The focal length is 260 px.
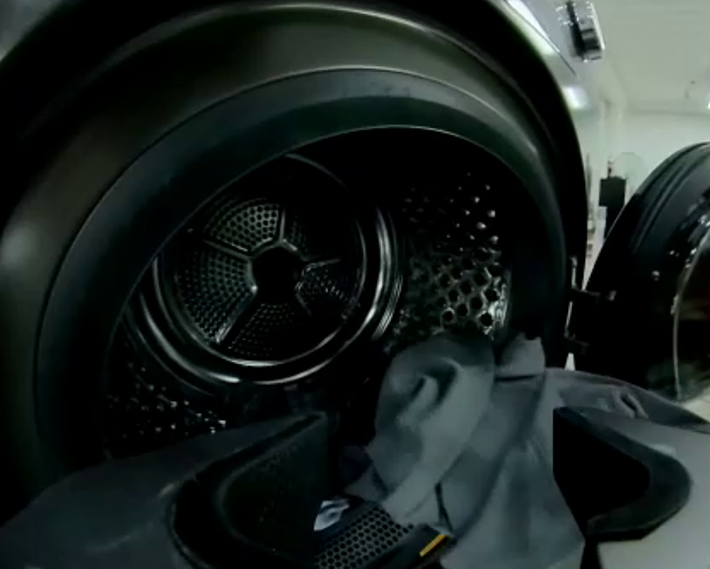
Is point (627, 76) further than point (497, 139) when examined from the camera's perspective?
Yes

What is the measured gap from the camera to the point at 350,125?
0.082 meters

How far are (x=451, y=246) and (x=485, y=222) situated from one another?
0.319ft

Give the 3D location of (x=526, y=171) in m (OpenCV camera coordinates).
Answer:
(0.106, -0.076, 0.135)

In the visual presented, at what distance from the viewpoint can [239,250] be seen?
50.8 centimetres

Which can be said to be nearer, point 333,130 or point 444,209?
point 333,130

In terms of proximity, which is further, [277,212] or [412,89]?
[277,212]

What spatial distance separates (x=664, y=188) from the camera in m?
0.132

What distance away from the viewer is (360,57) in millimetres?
70

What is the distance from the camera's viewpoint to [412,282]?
0.595m

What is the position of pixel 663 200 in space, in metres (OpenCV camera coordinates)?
(0.298, -0.092, 0.133)

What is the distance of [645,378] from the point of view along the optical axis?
0.167 m

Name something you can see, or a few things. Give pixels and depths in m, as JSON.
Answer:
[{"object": "drum", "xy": [279, 270], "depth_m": 0.547}]

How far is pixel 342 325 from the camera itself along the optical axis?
0.637 meters

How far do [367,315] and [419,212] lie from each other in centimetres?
27.8

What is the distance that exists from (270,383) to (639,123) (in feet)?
20.761

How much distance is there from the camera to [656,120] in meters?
2.085

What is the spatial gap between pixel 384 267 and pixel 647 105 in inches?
241.07
